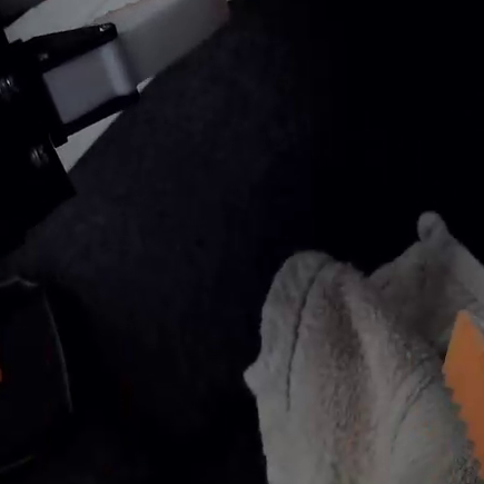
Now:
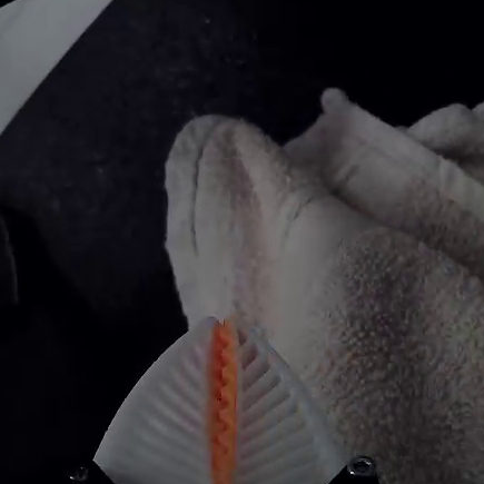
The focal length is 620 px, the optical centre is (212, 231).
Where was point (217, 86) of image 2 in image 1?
[293, 188]
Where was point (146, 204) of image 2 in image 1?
[213, 312]
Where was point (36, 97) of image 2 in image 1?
[81, 166]
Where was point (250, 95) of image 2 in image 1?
[331, 204]
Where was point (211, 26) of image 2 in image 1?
[284, 114]
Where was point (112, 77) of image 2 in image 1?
[170, 158]
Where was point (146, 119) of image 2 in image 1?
[211, 215]
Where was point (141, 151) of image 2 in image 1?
[207, 252]
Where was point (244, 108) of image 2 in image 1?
[324, 219]
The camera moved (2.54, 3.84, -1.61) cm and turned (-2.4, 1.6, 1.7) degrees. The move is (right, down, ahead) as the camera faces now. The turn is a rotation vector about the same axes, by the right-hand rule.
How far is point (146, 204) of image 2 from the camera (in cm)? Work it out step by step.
Match in image 1: (213, 312)
Lens distortion: small
With the camera's turn undone = (213, 312) rotated by (2.4, -1.6, -1.7) degrees = (198, 286)
Disparity in y = 286 - 204 = 82 px
Pixels from centre = 286 - 231 = 55 px
Depth = (focal length * move down - pixels from centre * move ahead) / disparity = (620 * 3.84 - 55 * (-1.61)) / 82 = (2380.8 - (-88.55)) / 82 = 2469.35 / 82 = 30.1 cm
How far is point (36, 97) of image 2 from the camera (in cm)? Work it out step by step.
Match in image 1: (81, 166)
Lens distortion: too large to triangulate
Depth ~ 41.9 cm
